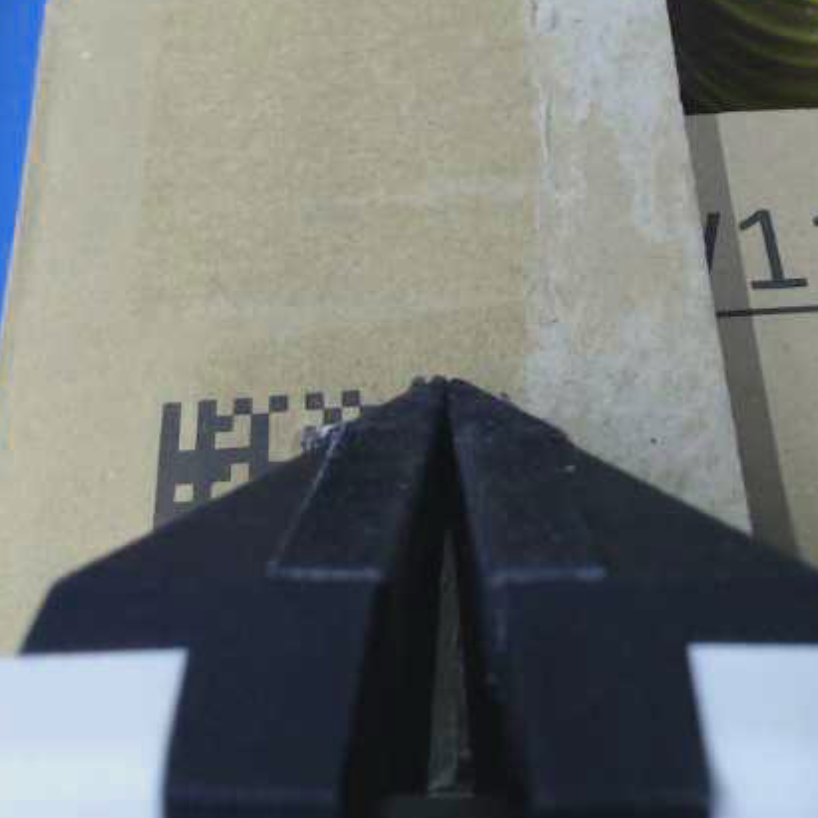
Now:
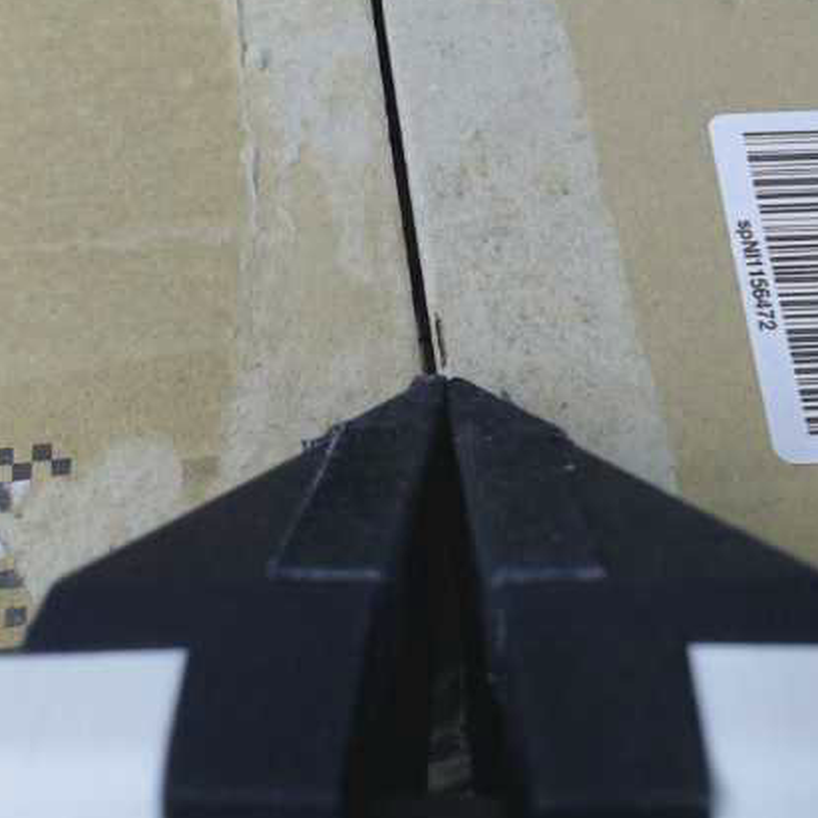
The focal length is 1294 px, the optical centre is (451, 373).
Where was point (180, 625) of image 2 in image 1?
on the gripper
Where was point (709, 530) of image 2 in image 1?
on the gripper
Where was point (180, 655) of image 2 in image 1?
on the gripper
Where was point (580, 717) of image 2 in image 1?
on the gripper
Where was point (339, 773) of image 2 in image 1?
on the gripper
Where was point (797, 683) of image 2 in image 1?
on the gripper
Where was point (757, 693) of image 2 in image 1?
on the gripper
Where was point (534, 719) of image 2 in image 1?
on the gripper
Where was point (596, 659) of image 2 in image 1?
on the gripper
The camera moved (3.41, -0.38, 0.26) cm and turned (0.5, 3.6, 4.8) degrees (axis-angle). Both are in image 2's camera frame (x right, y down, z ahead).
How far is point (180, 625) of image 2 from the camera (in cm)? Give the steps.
Same point in image 1: it moves with the camera, so can't triangulate
Depth: about 9.0 cm
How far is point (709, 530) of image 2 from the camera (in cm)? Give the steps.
Same point in image 1: it moves with the camera, so can't triangulate
Depth: about 10.5 cm
